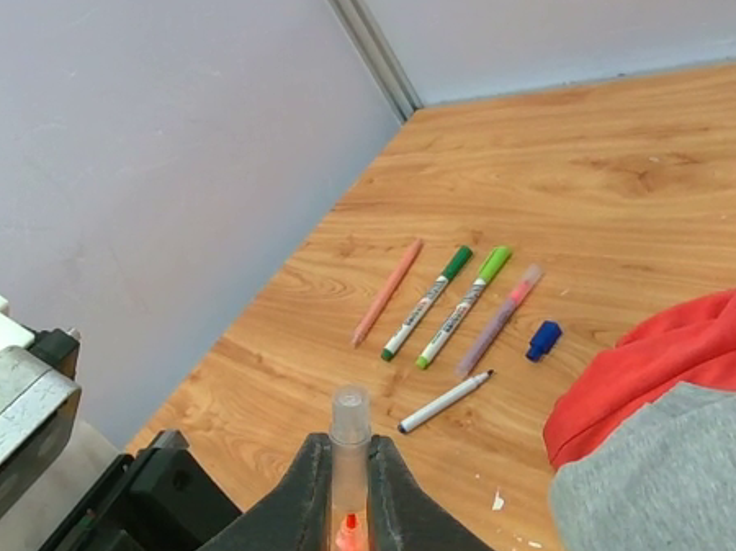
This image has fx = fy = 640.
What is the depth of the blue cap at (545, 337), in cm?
49.8
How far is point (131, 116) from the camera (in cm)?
73.9
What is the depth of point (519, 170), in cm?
66.9
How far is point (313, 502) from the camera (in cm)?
10.1
